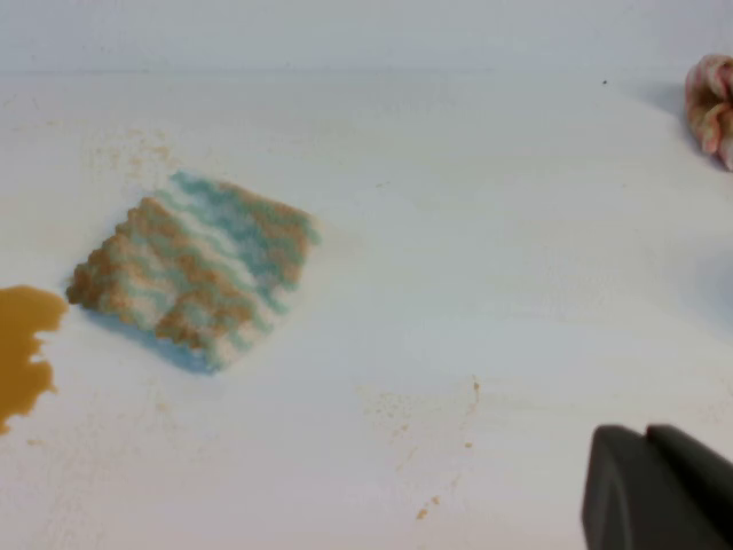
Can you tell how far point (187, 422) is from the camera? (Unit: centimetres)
29.6 centimetres
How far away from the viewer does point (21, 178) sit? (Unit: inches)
16.4 inches
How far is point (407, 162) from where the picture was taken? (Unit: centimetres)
44.4 centimetres
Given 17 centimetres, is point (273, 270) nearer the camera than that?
no
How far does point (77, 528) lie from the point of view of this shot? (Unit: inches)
10.2 inches
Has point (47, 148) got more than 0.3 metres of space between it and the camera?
yes
